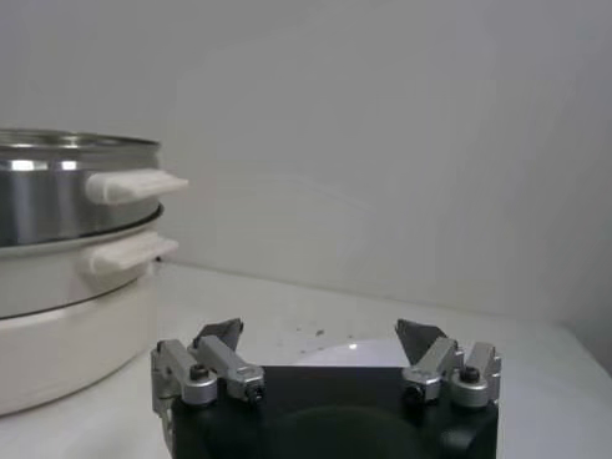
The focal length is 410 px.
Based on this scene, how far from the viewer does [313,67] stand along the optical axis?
59.8 cm

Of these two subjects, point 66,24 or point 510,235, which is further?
point 66,24

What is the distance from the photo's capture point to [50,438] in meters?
0.32

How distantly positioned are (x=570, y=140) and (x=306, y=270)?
0.42 meters

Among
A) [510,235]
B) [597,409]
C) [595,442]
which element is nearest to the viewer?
[595,442]

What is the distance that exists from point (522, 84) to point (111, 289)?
55.3 centimetres

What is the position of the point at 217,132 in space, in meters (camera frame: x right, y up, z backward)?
(-0.142, 0.155, -0.654)

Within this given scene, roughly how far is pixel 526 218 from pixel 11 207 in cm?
59.7

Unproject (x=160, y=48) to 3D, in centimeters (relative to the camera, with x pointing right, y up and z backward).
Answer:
(-23.4, 29.0, -64.8)

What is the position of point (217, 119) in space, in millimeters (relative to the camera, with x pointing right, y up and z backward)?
(-141, 176, -649)

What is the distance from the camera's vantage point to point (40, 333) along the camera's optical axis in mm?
321

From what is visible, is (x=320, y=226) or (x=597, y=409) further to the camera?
(x=320, y=226)

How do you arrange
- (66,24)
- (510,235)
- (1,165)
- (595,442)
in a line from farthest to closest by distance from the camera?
(66,24) → (510,235) → (595,442) → (1,165)

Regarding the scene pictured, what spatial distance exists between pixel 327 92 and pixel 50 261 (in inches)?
16.99

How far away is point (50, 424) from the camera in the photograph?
0.33 meters

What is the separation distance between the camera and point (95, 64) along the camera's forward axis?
0.68 metres

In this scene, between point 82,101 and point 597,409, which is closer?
point 597,409

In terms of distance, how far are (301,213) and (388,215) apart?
136mm

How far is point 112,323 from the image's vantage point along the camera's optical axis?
377mm

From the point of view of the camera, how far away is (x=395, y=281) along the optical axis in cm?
64.1

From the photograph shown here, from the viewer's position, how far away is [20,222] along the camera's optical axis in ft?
0.96

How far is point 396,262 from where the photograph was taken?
63.3 cm

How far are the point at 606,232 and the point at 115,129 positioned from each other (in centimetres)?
77.5
